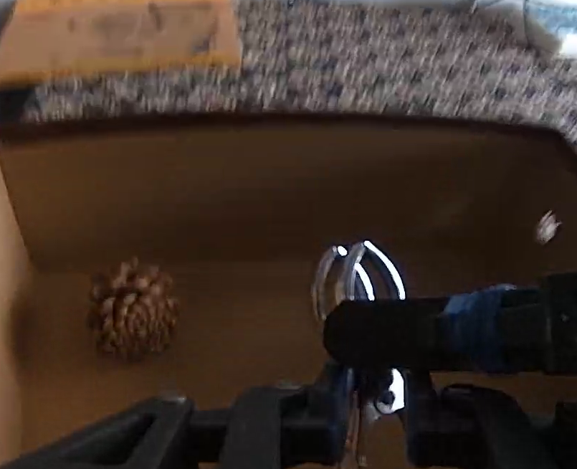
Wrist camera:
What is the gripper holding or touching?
A shiny metal wire object, possibly a whisk
Compare the depth of the spot @ x=110, y=32 and the open brown box @ x=268, y=193; which is closer to the camera?
the open brown box
For this image, determine the depth of the point at x=256, y=308. Answer in cm.
roughly 30.5 cm
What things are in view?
A pine cone, a shiny metal wire object, a brown box, black gripper parts, a speckled surface and a tan object at the top left
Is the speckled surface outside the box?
Yes, the speckled surface is beyond the box's far edge.
How far away from the viewer does the spot @ x=418, y=64 sit (cm)?
roughly 53.3 cm
Measure the spot @ x=418, y=64 to the open brown box @ x=268, y=193, straight line. Answer in cm.
roughly 32.3 cm
